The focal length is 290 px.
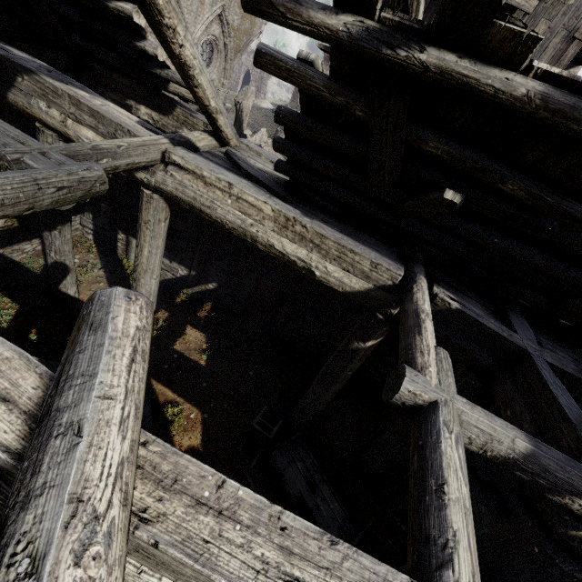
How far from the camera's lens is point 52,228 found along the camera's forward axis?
6.62 m

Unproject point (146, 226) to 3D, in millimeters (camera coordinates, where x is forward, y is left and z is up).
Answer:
(5664, 2805, 1248)

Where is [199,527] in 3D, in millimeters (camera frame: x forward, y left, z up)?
(1432, 450, -1165)

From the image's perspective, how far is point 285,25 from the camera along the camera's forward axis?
258 cm

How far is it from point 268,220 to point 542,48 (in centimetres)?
777

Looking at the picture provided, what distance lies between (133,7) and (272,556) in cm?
658

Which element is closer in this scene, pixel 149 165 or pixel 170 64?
pixel 149 165

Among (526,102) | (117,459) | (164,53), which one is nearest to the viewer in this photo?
(117,459)

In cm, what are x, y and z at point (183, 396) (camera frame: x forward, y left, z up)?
(719, 266, -262)

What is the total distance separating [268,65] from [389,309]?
3.77 metres

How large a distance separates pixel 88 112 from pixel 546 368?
8256 mm

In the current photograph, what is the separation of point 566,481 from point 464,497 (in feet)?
4.59

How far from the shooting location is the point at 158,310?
9.15m

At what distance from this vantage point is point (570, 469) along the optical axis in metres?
2.63

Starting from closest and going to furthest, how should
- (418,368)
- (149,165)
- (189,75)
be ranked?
(418,368)
(189,75)
(149,165)

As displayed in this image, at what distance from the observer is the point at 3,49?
5.07 m

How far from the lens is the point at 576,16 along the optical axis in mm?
6328

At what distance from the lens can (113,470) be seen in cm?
119

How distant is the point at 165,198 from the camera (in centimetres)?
532

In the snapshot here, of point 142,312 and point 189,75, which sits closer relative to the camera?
point 142,312

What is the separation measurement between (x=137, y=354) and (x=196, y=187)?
155 inches

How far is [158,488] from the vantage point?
1.49 metres

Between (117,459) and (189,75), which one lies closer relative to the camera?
(117,459)
